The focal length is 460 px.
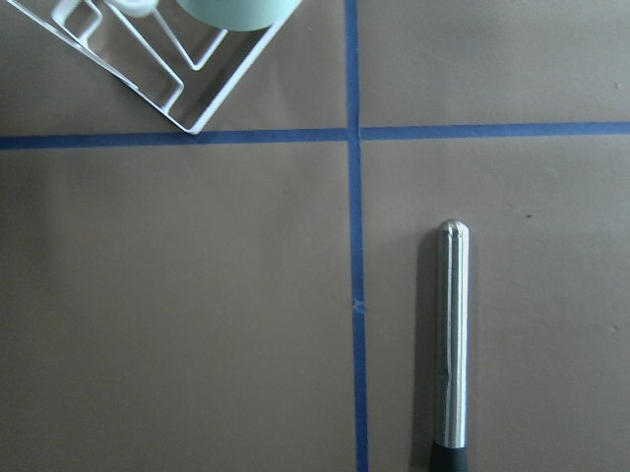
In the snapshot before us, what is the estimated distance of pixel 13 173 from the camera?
0.34 m

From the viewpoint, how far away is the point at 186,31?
0.34 m

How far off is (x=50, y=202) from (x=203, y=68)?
15.4cm

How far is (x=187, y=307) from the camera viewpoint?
35.6 cm

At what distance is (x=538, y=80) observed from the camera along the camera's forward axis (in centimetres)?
35.0

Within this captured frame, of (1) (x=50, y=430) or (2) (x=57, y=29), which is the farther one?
(1) (x=50, y=430)

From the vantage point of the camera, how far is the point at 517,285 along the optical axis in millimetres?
361

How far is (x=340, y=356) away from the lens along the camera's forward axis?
0.36 m

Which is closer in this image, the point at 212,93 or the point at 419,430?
the point at 212,93

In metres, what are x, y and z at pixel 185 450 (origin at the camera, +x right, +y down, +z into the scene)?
(-0.103, 0.169, 0.364)

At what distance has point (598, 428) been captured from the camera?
1.217 feet

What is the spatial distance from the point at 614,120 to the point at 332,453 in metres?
0.34

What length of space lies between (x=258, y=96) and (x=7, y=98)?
188mm

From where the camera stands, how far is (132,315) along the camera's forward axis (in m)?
0.35

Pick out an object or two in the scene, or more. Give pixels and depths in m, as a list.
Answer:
- steel muddler (453,344): 0.349 m

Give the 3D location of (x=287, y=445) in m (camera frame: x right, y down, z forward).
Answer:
(-0.022, 0.166, 0.366)
